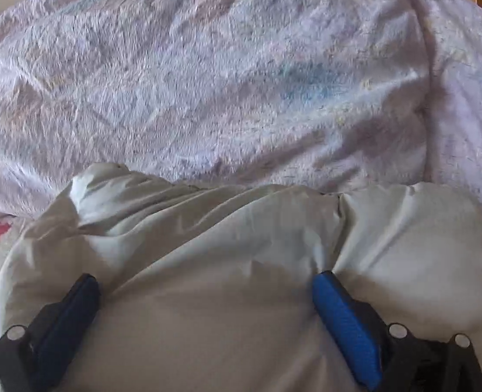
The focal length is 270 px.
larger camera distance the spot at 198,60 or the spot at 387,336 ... The spot at 198,60.
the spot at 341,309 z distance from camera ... 9.3 cm.
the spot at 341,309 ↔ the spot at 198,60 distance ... 21.9 cm.
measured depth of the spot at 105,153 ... 22.7 cm.
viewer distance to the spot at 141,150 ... 22.9 cm.
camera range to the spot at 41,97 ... 22.8 cm.
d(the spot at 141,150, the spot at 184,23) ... 12.7 cm.
